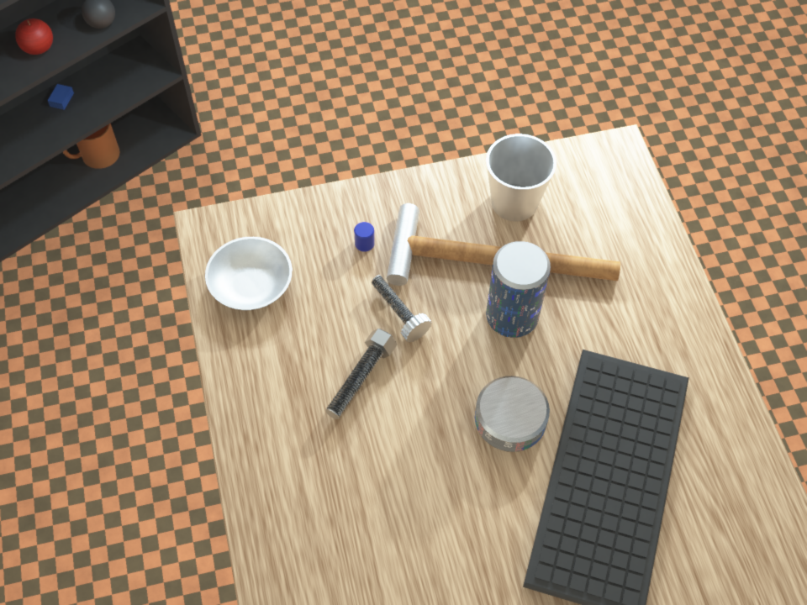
Prompt: How far into the scene is the keyboard @ x=608, y=484, counting from the camera, in m?
Response: 1.21

Prompt: Measure the straight-line distance from the keyboard @ x=608, y=484 to the bowl @ x=248, y=273. In m, please.
Response: 0.52

Prompt: Compute the depth of the surface at x=505, y=263 in camera coordinates. In m, please.
Response: 1.23

Prompt: Please report the distance between the lens and the surface at x=352, y=397. In m, please.
Response: 1.26

Prompt: camera to the bowl @ x=248, y=273 longer than camera to the surface at x=428, y=153?
Response: no

Prompt: the surface at x=544, y=131 or the surface at x=419, y=323 nearer to camera
Response: surface at x=419, y=323

